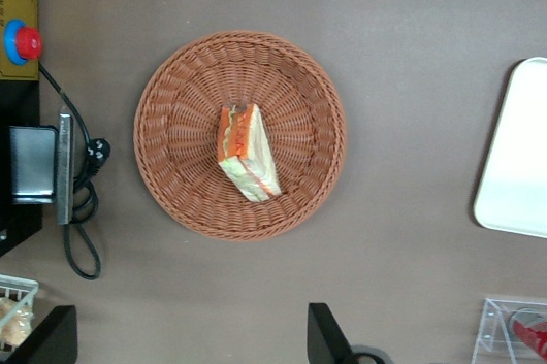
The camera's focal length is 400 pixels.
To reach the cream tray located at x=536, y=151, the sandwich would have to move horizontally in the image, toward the right.
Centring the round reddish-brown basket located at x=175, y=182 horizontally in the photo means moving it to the right.
